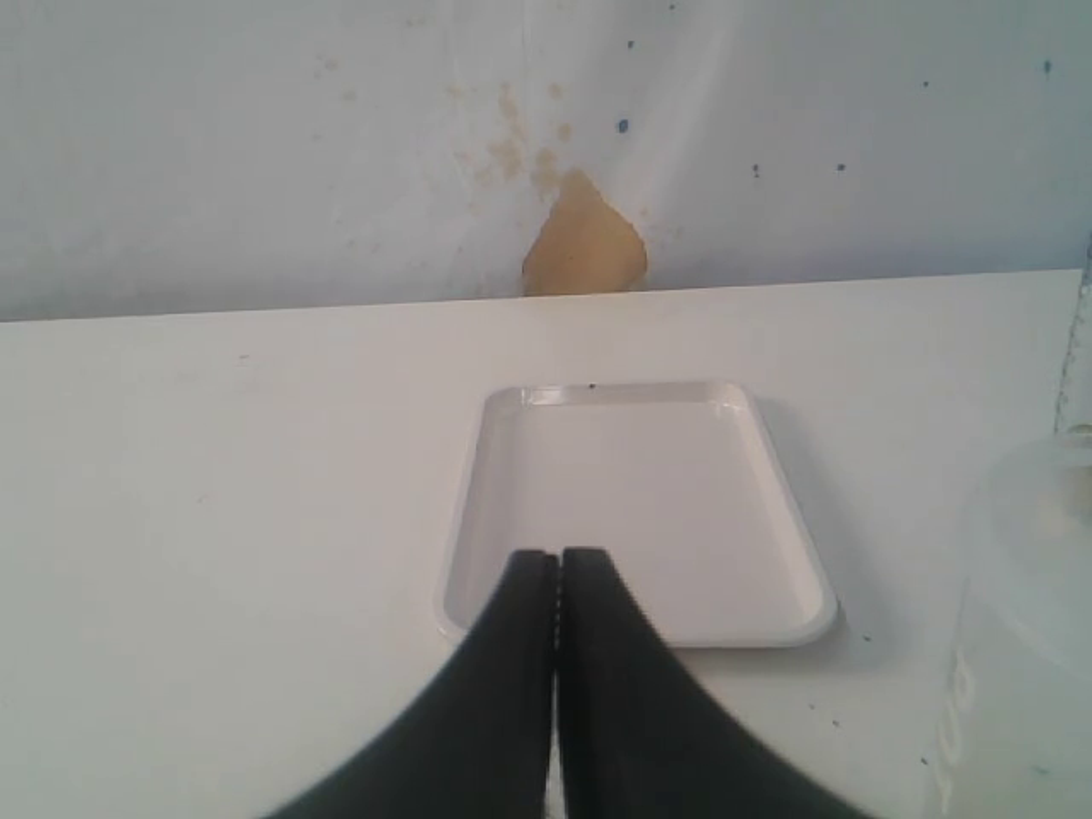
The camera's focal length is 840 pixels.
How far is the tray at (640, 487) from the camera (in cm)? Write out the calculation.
Actual span ≈ 17.3 cm
Edges: (458, 515), (799, 515)
Span in the image = 799 - 458 = 341 px
Depth = focal length × actual span / span in the image = 840 × 17.3 / 341 = 42.6 cm
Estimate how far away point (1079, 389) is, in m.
0.517
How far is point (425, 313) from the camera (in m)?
0.700
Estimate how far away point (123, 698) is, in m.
0.357
